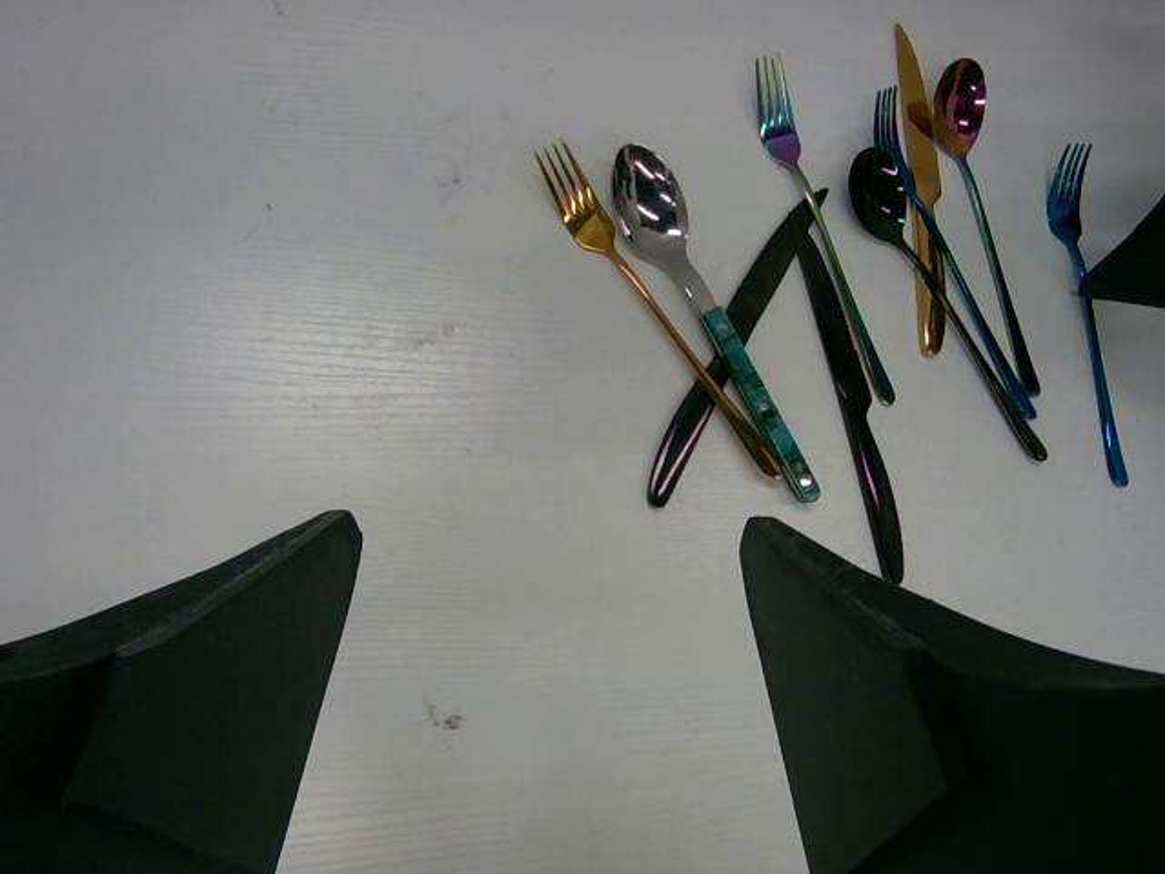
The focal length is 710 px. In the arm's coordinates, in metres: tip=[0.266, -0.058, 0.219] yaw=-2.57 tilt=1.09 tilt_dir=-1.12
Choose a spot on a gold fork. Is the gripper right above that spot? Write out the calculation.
Gold fork: at (588, 223)
Spot straight below the gripper: (475, 561)
Offset right in the picture ≈ 0.054 m
Offset up in the picture ≈ 0.178 m
Picture right, in the arm's axes = (cos(yaw), sin(yaw)) = (cos(-2.57), sin(-2.57)) = (-0.841, -0.541)
Picture up, in the arm's axes = (-sin(yaw), cos(yaw)) = (0.541, -0.841)
Move = offset right × picture right + offset up × picture up = 0.054 × (-0.841, -0.541) + 0.178 × (0.541, -0.841) = (0.051, -0.179) m
Target = tip + move = (0.266, -0.058) + (0.051, -0.179) = (0.317, -0.237) m
Length of the move = √(0.051² + (-0.179)²) = 0.186 m
Lined up (within 0.02 m)? 0.186 ≥ 0.02, so no
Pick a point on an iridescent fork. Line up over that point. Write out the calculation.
Iridescent fork: at (774, 108)
Spot straight below the gripper: (475, 561)
Offset right in the picture ≈ 0.164 m
Offset up in the picture ≈ 0.260 m
Picture right, in the arm's axes = (cos(yaw), sin(yaw)) = (cos(-2.57), sin(-2.57)) = (-0.841, -0.541)
Picture up, in the arm's axes = (-sin(yaw), cos(yaw)) = (0.541, -0.841)
Move = offset right × picture right + offset up × picture up = 0.164 × (-0.841, -0.541) + 0.260 × (0.541, -0.841) = (0.003, -0.307) m
Target = tip + move = (0.266, -0.058) + (0.003, -0.307) = (0.269, -0.365) m
Length of the move = √(0.003² + (-0.307)²) = 0.307 m
Lined up to begin with (within 0.02 m)? 0.307 ≥ 0.02, so no
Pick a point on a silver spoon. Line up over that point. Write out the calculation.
Silver spoon: at (645, 190)
Spot straight below the gripper: (475, 561)
Offset right in the picture ≈ 0.080 m
Offset up in the picture ≈ 0.190 m
Picture right, in the arm's axes = (cos(yaw), sin(yaw)) = (cos(-2.57), sin(-2.57)) = (-0.841, -0.541)
Picture up, in the arm's axes = (-sin(yaw), cos(yaw)) = (0.541, -0.841)
Move = offset right × picture right + offset up × picture up = 0.080 × (-0.841, -0.541) + 0.190 × (0.541, -0.841) = (0.036, -0.203) m
Target = tip + move = (0.266, -0.058) + (0.036, -0.203) = (0.302, -0.261) m
Length of the move = √(0.036² + (-0.203)²) = 0.206 m
Lined up to begin with (within 0.02 m)? 0.206 ≥ 0.02, so no
